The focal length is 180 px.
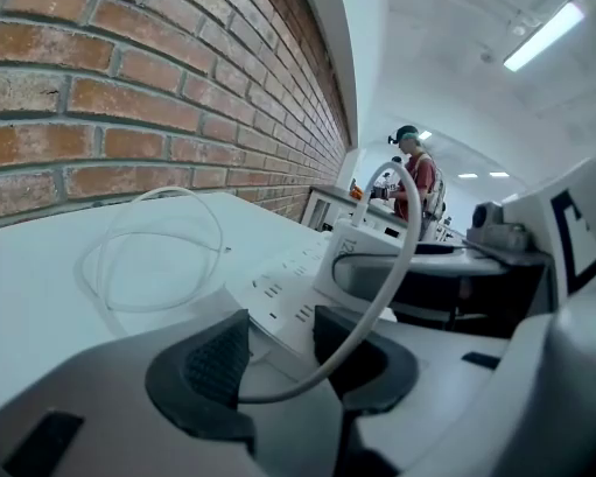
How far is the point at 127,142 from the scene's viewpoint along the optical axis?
0.177 metres

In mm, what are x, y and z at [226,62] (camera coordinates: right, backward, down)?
(-144, -251, -372)

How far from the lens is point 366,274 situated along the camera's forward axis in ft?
0.336

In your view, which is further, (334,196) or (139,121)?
(334,196)

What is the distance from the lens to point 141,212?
213 mm

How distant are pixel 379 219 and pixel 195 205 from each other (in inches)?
47.71

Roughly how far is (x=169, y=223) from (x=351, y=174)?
281.1 cm

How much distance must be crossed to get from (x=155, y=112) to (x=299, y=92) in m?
0.582

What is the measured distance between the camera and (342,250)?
13.0 cm

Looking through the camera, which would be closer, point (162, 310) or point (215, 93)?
point (162, 310)

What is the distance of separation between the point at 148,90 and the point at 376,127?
3.467m

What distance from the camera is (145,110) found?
0.575 ft

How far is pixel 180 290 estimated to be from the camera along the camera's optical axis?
0.137m

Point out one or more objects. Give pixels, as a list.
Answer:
- power strip (286, 295)

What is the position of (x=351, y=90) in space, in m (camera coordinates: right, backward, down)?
(0.352, -0.864, -0.906)

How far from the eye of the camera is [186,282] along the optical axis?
0.148 metres

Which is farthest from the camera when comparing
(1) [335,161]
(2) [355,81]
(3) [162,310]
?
(1) [335,161]

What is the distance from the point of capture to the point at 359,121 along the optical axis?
151.1 centimetres
